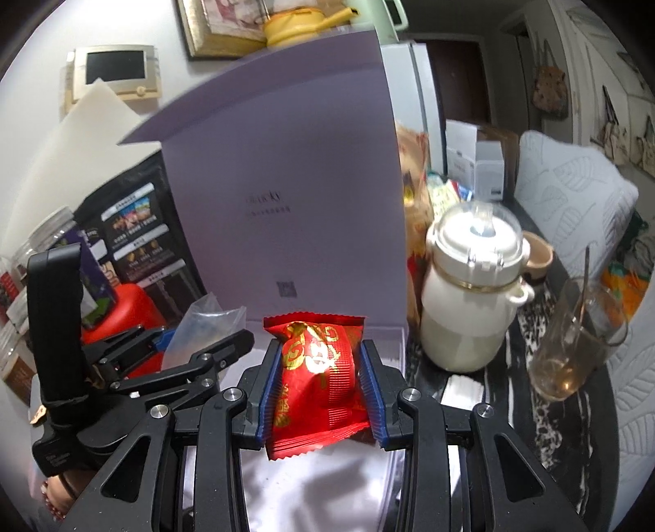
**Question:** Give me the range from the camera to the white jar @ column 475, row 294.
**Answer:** Roughly 16.6 centimetres.

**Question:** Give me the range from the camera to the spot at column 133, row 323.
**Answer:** Roughly 19.9 centimetres.

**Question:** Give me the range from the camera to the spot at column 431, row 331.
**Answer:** Roughly 22.1 centimetres.

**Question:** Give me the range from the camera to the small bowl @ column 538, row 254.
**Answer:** Roughly 24.2 centimetres.

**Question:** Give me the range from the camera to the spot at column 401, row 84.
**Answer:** Roughly 58.6 centimetres.

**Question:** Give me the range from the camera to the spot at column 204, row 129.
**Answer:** Roughly 17.5 centimetres.

